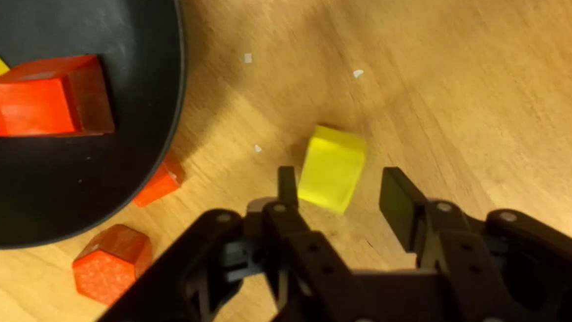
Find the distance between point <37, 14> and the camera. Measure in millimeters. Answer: 177 mm.
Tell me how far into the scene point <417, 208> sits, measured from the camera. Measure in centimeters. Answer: 13.5 cm.
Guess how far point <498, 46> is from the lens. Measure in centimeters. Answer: 19.2 cm.
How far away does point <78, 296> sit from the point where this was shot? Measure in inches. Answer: 9.5 in.
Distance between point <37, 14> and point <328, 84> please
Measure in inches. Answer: 5.9 in.
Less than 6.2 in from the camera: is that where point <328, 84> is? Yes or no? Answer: No.
